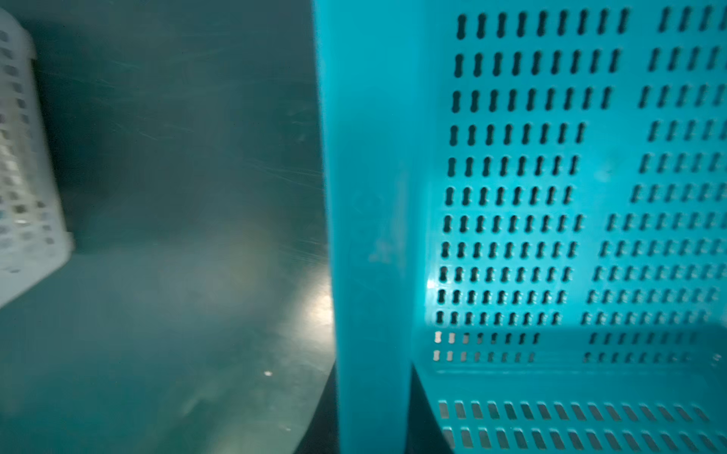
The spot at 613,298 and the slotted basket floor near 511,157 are 12.0 cm apart.
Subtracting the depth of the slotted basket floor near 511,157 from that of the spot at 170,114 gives 4.1 cm.
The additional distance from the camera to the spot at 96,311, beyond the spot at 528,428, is 10.2 cm.
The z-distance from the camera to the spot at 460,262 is 17.3 cm.
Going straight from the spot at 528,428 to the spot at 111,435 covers 46.4 cm.
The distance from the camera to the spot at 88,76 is 19.9 cm.
